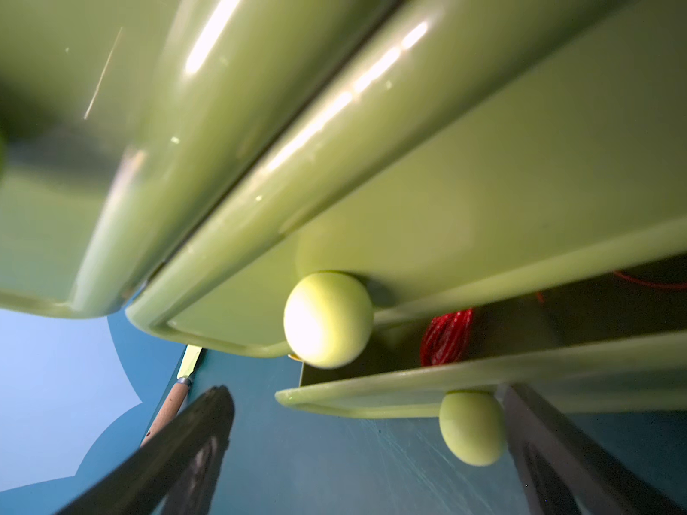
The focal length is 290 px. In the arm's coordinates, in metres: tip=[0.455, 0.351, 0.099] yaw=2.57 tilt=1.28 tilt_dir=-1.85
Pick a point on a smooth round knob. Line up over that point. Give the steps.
Smooth round knob: pixel (471, 428)
Spot straight below the gripper: (478, 442)
Error right in the image ≈ 0.023 m (measured parallel to the ground, though from here the point appears left of the landing spot)
Error up in the image ≈ -0.003 m
Image right, in the arm's axes = (cos(yaw), sin(yaw)) = (cos(2.57), sin(2.57)) = (-0.841, 0.541)
Image up, in the arm's axes = (-sin(yaw), cos(yaw)) = (-0.541, -0.841)
Move = error right × image right + error up × image up = 0.023 × (-0.841, 0.541) + (-0.003) × (-0.541, -0.841) = (-0.018, 0.015) m
Target = tip + move = (0.455, 0.351) + (-0.018, 0.015) = (0.437, 0.366) m
Distance to move = √((-0.018)² + 0.015²) = 0.023 m
Lined up before the move (within 0.02 m)? 0.023 ≥ 0.02, so no
